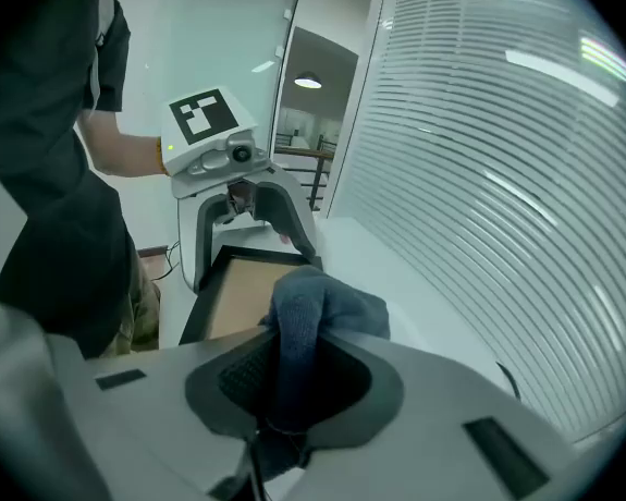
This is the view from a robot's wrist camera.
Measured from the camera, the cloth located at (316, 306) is 0.09 m away.
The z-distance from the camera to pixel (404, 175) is 0.39 m.
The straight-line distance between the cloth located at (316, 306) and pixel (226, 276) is 0.10 m.
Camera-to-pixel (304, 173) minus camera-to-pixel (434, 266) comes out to 1.57 m.
